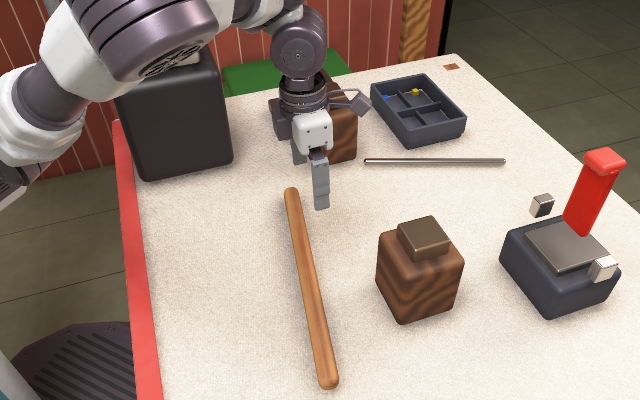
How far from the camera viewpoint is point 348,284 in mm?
872

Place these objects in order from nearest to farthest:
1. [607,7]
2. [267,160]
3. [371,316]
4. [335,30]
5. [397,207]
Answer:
[371,316] < [397,207] < [267,160] < [335,30] < [607,7]

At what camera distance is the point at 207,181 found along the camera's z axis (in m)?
1.072

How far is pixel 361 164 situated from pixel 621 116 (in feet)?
6.499

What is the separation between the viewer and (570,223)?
2.537 feet

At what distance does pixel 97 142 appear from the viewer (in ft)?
7.205

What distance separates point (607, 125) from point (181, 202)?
2196 mm

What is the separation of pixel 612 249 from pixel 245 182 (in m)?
0.702

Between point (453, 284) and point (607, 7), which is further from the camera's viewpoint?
point (607, 7)

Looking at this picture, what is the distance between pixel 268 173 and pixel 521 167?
0.533 m

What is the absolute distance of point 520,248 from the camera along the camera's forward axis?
2.708ft

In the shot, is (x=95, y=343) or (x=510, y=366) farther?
(x=95, y=343)

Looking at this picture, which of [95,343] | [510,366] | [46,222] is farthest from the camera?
[46,222]

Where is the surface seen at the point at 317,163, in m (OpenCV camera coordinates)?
(-0.003, -0.050, 0.703)

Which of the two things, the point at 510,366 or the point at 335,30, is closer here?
the point at 510,366

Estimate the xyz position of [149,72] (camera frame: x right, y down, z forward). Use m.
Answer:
(-0.141, -0.105, 0.426)

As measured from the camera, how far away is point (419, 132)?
43.36 inches

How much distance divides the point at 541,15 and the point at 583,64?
25.25 inches

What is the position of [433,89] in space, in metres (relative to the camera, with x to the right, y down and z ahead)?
(0.270, -0.262, 1.225)

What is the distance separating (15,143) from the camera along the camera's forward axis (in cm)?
55.9

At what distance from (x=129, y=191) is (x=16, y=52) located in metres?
1.201

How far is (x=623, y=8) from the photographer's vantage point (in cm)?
338.7

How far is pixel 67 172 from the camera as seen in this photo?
2241mm
